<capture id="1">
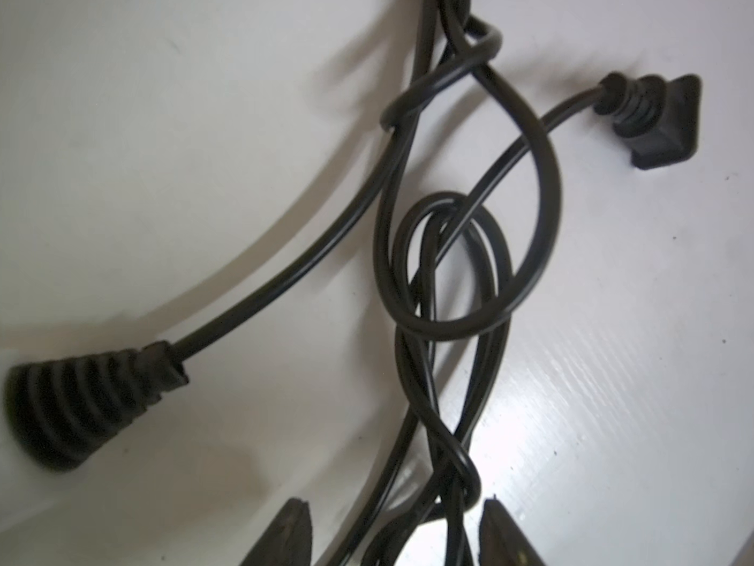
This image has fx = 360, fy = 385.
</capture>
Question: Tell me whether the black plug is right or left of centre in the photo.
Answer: Right.

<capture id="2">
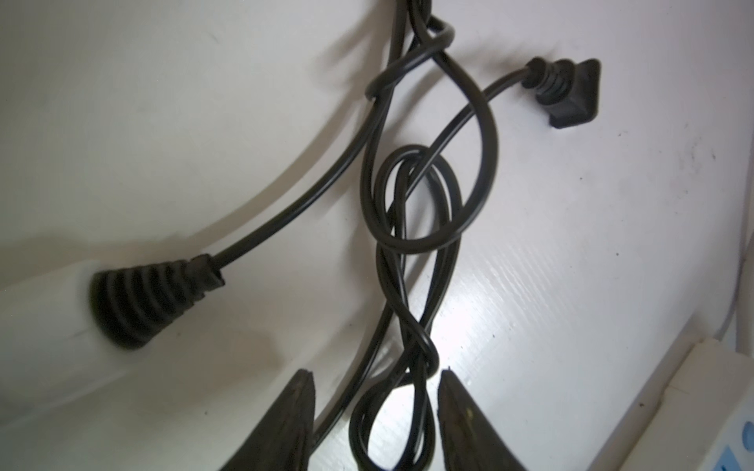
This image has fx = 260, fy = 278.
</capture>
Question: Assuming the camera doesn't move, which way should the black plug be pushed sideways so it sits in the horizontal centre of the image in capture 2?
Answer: Left.

